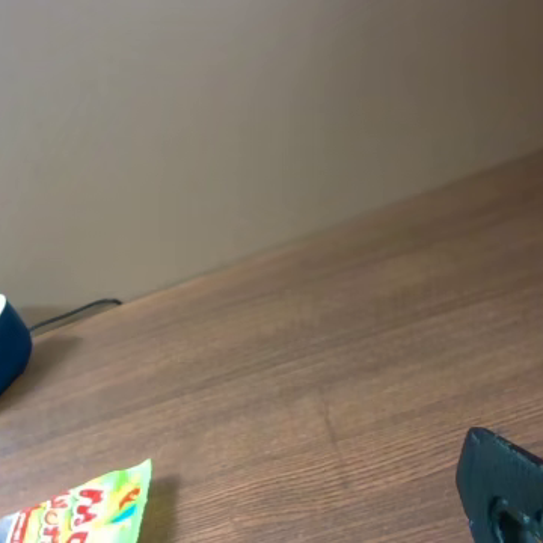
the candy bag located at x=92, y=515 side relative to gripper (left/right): left
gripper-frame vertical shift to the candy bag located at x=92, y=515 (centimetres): 19.6 down
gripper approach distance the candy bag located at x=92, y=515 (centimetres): 14.2
